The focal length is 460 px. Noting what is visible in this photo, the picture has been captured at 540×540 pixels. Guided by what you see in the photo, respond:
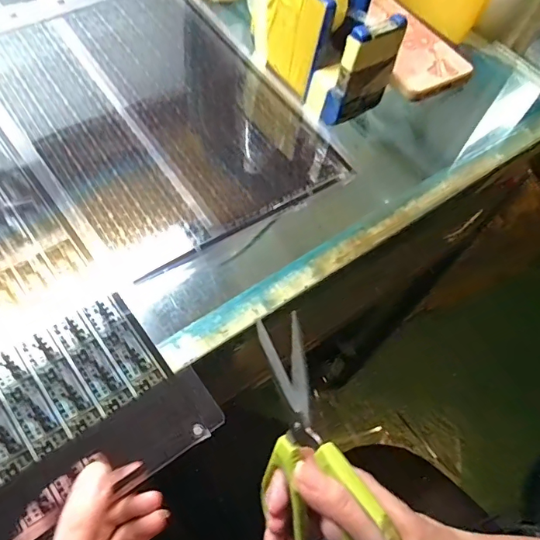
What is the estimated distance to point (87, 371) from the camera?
0.874 feet

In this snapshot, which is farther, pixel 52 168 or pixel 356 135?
pixel 356 135

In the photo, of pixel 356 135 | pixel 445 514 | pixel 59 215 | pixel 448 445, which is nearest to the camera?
pixel 59 215

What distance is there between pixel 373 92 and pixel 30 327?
1.036 feet

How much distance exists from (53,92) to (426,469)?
1.876 feet

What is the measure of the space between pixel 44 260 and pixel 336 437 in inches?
35.31

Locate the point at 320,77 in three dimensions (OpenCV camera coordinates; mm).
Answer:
(39, -154, 404)

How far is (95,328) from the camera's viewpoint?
0.922 ft

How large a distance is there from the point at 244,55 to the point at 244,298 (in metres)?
0.255

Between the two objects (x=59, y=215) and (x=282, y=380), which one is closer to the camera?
(x=282, y=380)

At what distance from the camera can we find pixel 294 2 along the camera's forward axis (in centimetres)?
39.3

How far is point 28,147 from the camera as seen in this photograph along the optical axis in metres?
0.354

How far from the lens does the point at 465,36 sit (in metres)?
0.518

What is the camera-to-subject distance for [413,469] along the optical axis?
568 millimetres

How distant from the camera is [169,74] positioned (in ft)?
1.384

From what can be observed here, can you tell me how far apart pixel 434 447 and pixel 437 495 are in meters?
0.580

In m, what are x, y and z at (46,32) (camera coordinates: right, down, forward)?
(-0.206, -0.215, 0.433)

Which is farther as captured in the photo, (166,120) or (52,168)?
(166,120)

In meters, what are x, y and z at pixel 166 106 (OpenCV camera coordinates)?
(-0.088, -0.134, 0.399)

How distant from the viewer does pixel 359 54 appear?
1.197 feet

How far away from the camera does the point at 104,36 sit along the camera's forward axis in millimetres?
440

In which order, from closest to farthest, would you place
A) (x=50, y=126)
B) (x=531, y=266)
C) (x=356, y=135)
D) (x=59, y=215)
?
(x=59, y=215), (x=50, y=126), (x=356, y=135), (x=531, y=266)

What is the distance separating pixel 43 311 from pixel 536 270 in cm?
95.2
